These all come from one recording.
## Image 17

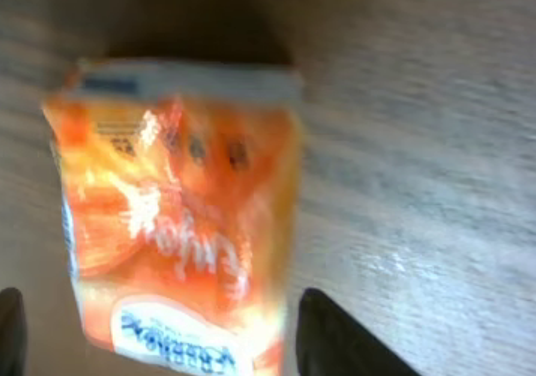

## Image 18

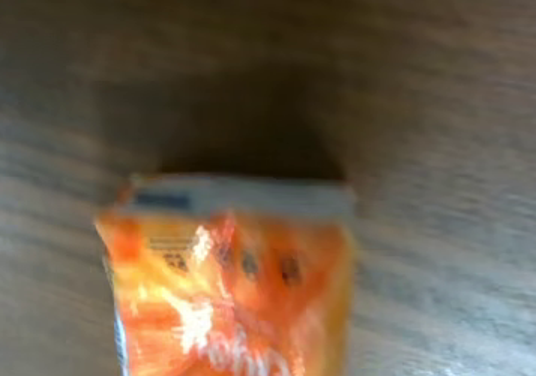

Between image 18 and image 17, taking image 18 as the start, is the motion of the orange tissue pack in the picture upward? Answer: yes
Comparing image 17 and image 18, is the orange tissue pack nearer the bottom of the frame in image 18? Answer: yes
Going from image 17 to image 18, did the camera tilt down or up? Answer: up
